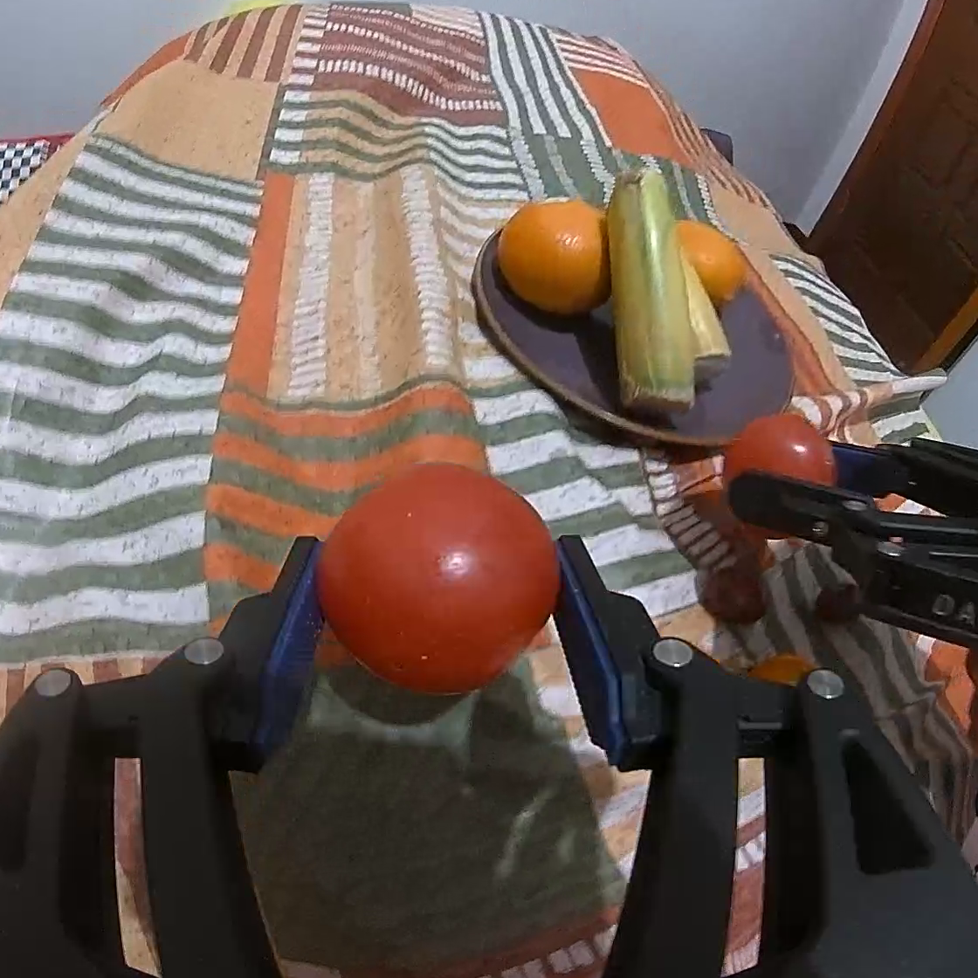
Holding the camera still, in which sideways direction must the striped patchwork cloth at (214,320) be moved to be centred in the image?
right
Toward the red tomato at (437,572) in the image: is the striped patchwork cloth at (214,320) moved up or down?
down
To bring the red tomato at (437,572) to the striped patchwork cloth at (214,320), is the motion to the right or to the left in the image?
left
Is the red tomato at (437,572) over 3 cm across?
Yes
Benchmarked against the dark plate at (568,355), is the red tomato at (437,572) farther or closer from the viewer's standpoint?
closer
